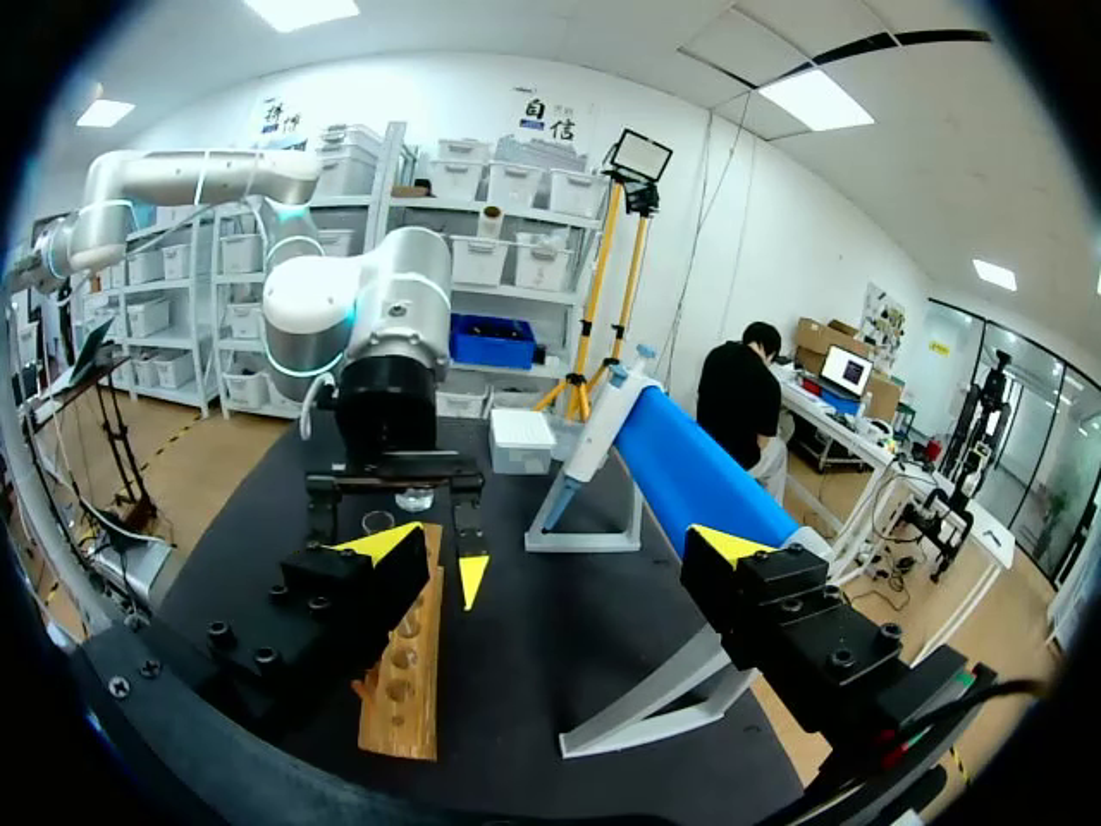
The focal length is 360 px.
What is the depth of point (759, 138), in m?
2.056
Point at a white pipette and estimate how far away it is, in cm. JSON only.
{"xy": [594, 429], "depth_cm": 33.7}
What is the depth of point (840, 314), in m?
2.808
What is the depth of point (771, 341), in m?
1.438
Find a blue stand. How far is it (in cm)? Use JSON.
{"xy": [688, 470], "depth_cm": 23.3}
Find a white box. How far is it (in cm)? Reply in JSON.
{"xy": [520, 439], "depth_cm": 61.6}
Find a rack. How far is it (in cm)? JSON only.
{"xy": [405, 677], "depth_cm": 19.3}
